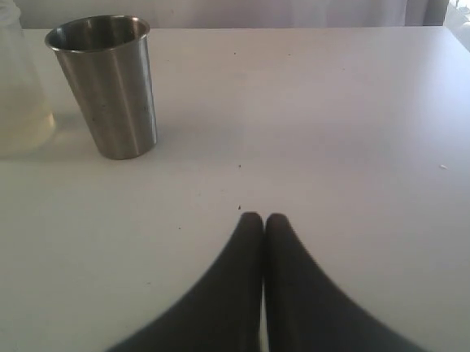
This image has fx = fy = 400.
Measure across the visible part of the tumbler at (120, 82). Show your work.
Real size ≈ 14.0 cm
Endpoints: (88, 17), (153, 147)
Size in pixels = √((153 - 88)² + (147 - 17)²) = 145 px
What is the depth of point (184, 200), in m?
0.360
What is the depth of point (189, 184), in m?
0.377
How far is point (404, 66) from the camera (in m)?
0.580
